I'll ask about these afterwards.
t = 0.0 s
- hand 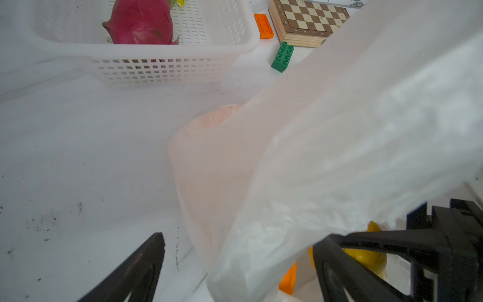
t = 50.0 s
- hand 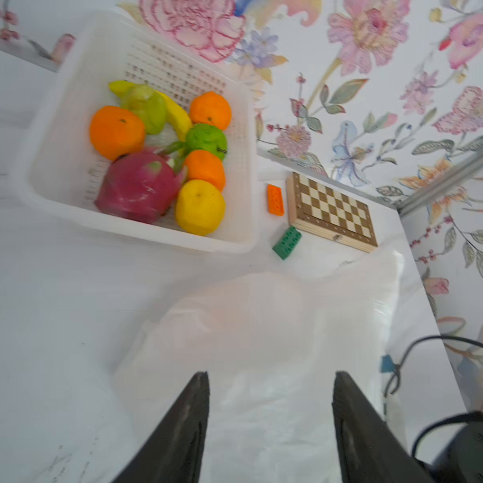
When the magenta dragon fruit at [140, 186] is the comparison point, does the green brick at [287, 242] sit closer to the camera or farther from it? farther
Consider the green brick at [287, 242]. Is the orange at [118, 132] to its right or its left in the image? left
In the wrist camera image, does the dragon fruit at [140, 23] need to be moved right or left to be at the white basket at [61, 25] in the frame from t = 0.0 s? left
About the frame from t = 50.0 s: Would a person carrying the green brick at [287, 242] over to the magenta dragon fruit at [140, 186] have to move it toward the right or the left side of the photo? left
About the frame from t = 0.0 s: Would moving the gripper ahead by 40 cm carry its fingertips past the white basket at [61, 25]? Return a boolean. True
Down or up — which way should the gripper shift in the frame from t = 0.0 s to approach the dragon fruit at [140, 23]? up
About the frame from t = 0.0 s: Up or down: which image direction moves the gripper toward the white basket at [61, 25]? up
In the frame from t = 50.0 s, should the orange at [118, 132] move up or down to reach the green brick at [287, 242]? down
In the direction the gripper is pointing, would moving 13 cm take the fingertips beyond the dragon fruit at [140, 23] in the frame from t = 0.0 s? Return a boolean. False
